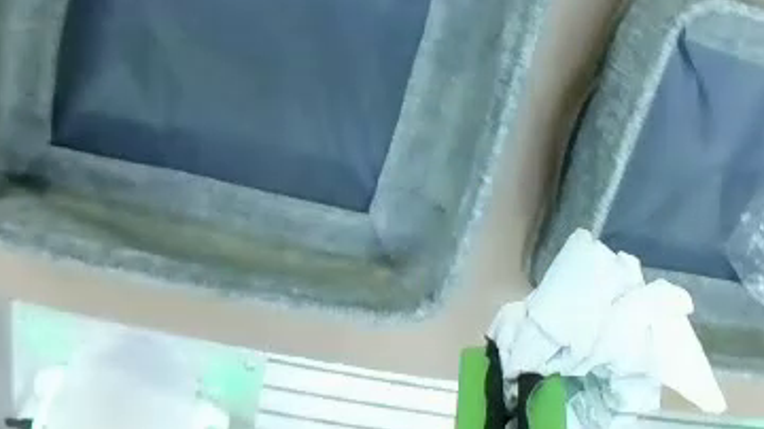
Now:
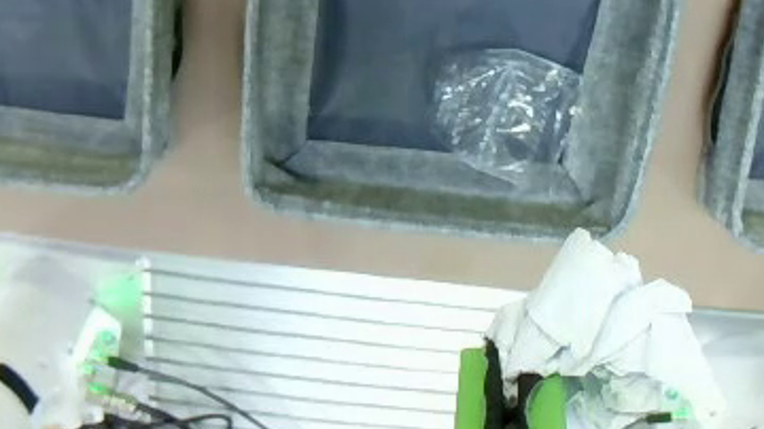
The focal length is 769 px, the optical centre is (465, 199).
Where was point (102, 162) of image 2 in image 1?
[330, 264]
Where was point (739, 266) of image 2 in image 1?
out of view
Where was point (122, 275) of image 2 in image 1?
[239, 364]
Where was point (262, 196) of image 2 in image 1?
hidden
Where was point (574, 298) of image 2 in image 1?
moved
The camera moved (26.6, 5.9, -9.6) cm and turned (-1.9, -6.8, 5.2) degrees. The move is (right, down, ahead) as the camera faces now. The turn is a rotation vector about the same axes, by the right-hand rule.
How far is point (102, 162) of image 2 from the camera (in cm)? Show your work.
Same point in image 1: (330, 264)
Lens distortion: too large to triangulate
Estimated depth ≈ 55.5 cm
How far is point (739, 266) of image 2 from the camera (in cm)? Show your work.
Same point in image 1: out of view, so can't triangulate
Estimated depth ≈ 68.1 cm
